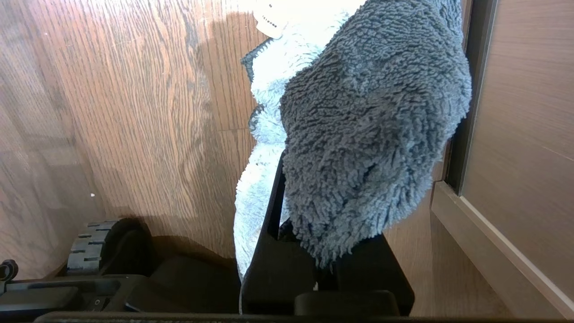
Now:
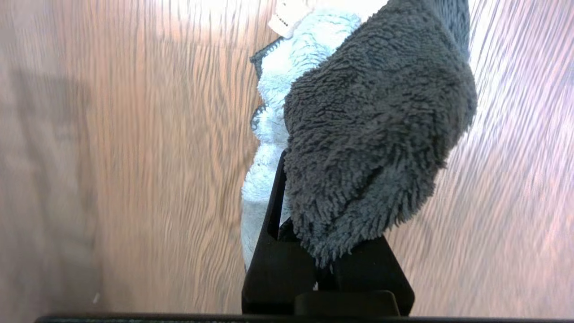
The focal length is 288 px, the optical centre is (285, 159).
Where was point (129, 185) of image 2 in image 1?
[91, 69]
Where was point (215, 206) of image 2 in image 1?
[169, 63]
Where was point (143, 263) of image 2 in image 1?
[124, 142]
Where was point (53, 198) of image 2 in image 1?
[23, 108]
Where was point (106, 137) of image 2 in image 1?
[56, 28]
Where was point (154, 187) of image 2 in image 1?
[113, 63]
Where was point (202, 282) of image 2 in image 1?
[178, 141]
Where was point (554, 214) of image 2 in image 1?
out of view
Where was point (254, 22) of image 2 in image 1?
out of view
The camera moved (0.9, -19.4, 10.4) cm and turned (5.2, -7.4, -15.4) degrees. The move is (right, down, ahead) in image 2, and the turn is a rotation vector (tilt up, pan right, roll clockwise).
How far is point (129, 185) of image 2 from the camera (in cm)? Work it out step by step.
Match in image 1: (91, 69)
Lens distortion: small
Without the rotation = (91, 69) rotated by (-5.2, 7.4, 15.4) degrees = (169, 63)
Shift in y = 63 - 185 = -122 px
Pixels from centre = 63 - 159 = -96 px
Depth = (focal length * move down - pixels from centre * move ahead) / shift = (288 * (-19.4) - (-96) * 10.4) / (-122) = (-5587.2 - (-998.4)) / (-122) = -4588.8 / (-122) = 37.6 cm
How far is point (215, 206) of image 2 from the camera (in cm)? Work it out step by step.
Match in image 1: (169, 63)
Lens distortion: small
Without the rotation = (169, 63) rotated by (-5.2, 7.4, 15.4) degrees = (236, 73)
Shift in y = 73 - 206 = -133 px
Pixels from centre = 73 - 159 = -86 px
Depth = (focal length * move down - pixels from centre * move ahead) / shift = (288 * (-19.4) - (-86) * 10.4) / (-133) = (-5587.2 - (-894.4)) / (-133) = -4692.8 / (-133) = 35.3 cm
